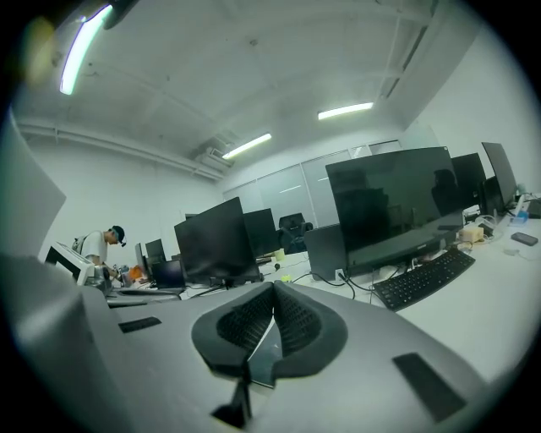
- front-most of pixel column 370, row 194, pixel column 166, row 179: Pixel column 370, row 194
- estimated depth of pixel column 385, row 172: 0.36 m
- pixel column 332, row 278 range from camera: 0.54 m
